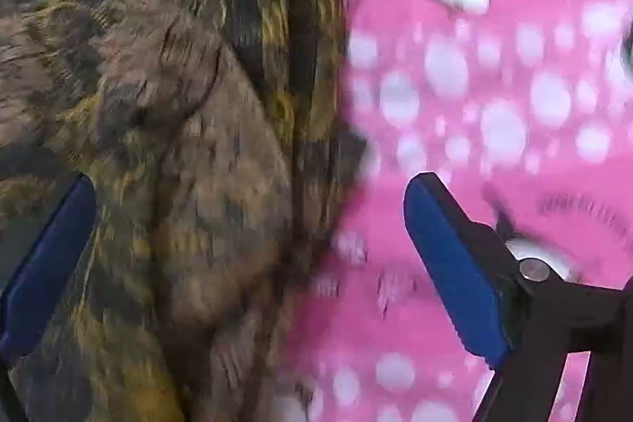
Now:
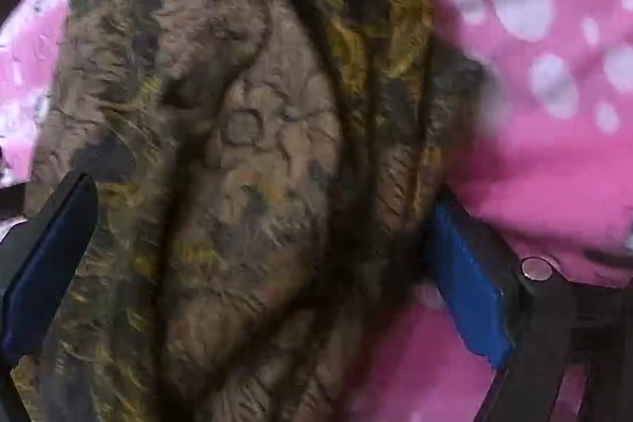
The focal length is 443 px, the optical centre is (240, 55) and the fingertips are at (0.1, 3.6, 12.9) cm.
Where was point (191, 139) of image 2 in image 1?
[157, 157]
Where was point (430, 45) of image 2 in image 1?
[334, 119]
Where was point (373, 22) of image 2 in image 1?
[299, 97]
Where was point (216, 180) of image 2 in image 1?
[185, 189]
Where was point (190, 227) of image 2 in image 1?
[169, 222]
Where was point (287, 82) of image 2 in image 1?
[237, 128]
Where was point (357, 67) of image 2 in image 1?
[288, 126]
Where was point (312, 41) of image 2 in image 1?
[261, 103]
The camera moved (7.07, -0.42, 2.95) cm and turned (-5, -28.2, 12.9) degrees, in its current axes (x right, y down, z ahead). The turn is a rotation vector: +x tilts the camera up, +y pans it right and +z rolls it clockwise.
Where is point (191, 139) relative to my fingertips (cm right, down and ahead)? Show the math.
Same point in image 1: (157, 157)
Lens distortion: small
With the camera's turn undone = (157, 157) rotated by (5, 28.2, -12.9) degrees = (400, 111)
Parallax in x = 400 - 191 = 209 px
Pixels from centre = 400 - 240 = 160 px
Depth = (focal length · move right - pixels from centre · move ahead) / parallax = (443 · 7.07 - 160 · 2.95) / 209 = (3132.01 - 472) / 209 = 2660.01 / 209 = 12.7 cm
Right of the camera = (x - centre x) · depth / focal length = (191 - 240) · 12.7 / 443 = -1.4 cm
Down from the camera = (y - centre y) · depth / focal length = (139 - 55) · 12.7 / 443 = 2.4 cm
Offset = (right, down, depth) - fingertips = (-1.4, 2.4, 12.7) - (0.1, 3.6, 12.9) = (-1.5, -1.2, -0.2) cm
Between the fingers? maybe
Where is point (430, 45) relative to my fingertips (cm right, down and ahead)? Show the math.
Same point in image 1: (334, 119)
Lens distortion: small
With the camera's turn undone = (334, 119) rotated by (5, 28.2, -12.9) degrees = (622, 34)
Parallax in x = 622 - 430 = 192 px
Pixels from centre = 622 - 240 = 382 px
Depth = (focal length · move right - pixels from centre · move ahead) / parallax = (443 · 7.07 - 382 · 2.95) / 192 = (3132.01 - 1126.9) / 192 = 2005.11 / 192 = 10.4 cm
Right of the camera ≈ 4.8 cm
Down from the camera ≈ -0.3 cm
Offset = (right, down, depth) - fingertips = (4.8, -0.3, 10.4) - (0.1, 3.6, 12.9) = (4.7, -3.9, -2.5) cm
Between the fingers? no
